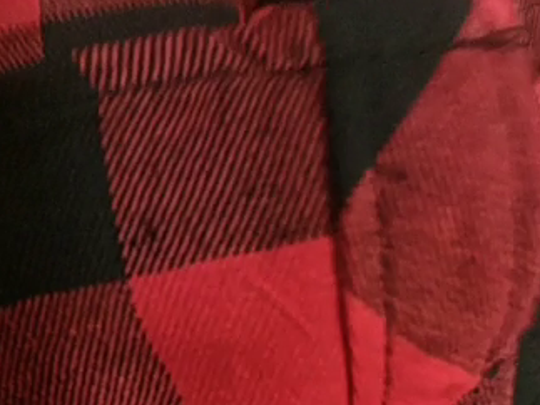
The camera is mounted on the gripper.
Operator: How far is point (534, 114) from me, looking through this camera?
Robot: about 113 mm
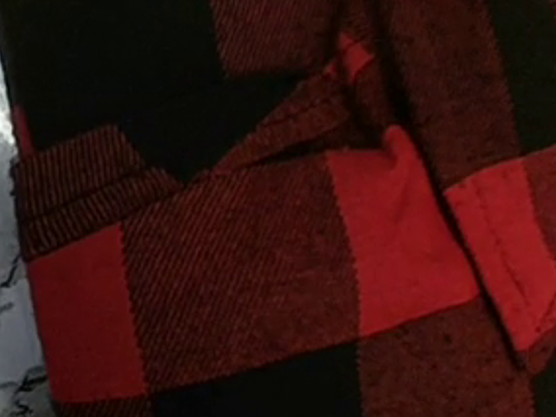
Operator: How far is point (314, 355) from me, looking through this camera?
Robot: about 113 mm
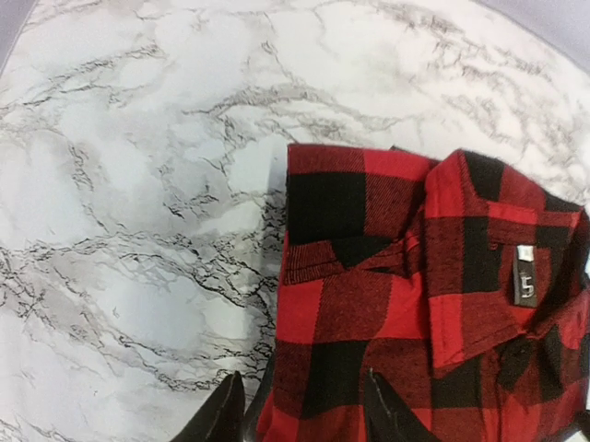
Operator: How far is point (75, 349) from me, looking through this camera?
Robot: about 168 mm
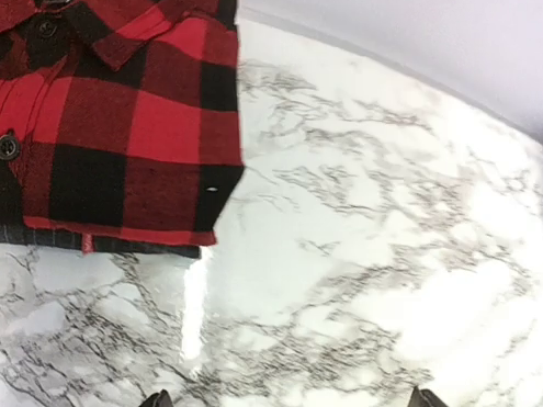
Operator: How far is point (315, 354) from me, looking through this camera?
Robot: about 244 mm
